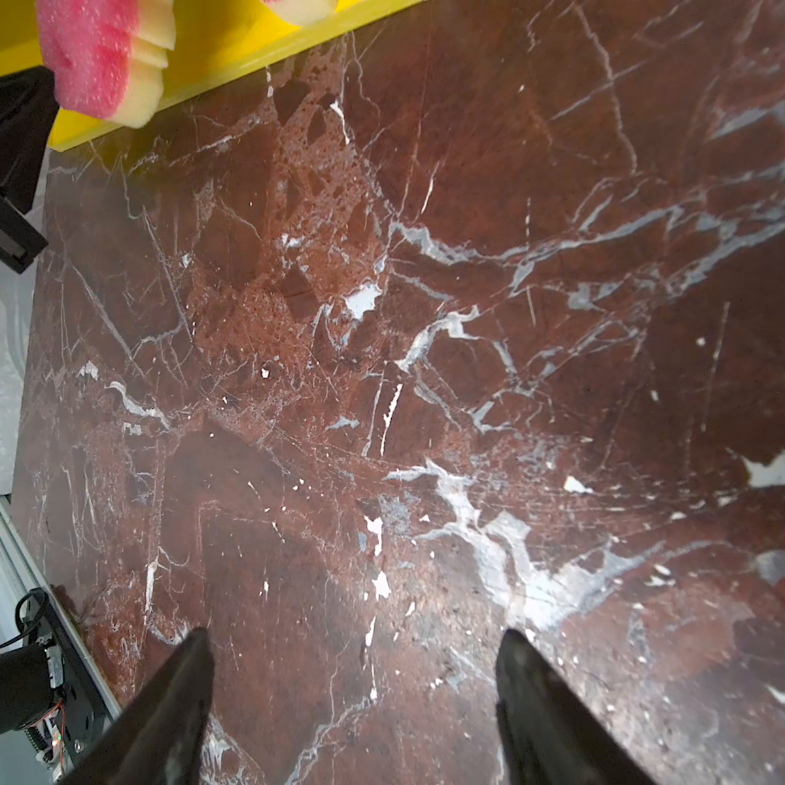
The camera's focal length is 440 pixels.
* **the sponge at (x=105, y=42) left/right of gripper:** left
* **Image-frame vertical shift to point the fingers at the sponge at (x=105, y=42):** up
* **approach-axis distance from the gripper tips to the sponge at (x=105, y=42):** 9.7 inches
